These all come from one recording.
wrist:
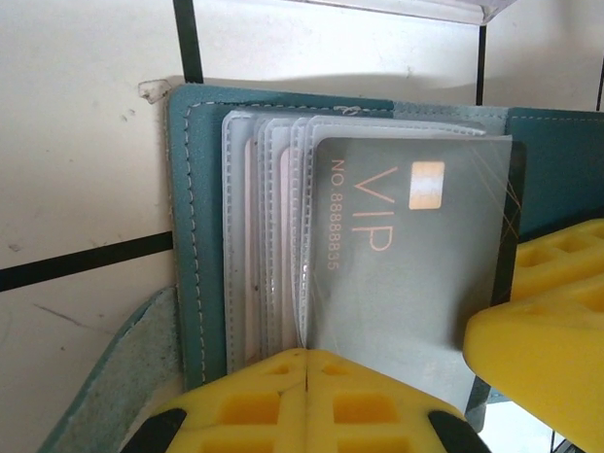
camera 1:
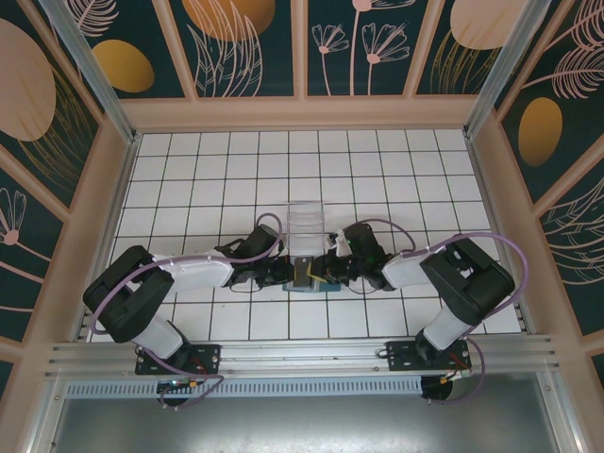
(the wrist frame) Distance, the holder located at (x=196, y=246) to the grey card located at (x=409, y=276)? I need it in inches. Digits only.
2.0

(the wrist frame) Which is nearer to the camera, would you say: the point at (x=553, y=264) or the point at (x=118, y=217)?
point at (x=118, y=217)

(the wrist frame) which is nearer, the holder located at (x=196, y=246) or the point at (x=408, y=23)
holder located at (x=196, y=246)

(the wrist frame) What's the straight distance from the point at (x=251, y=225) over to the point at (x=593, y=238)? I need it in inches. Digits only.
3.9

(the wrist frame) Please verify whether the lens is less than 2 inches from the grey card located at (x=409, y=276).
no

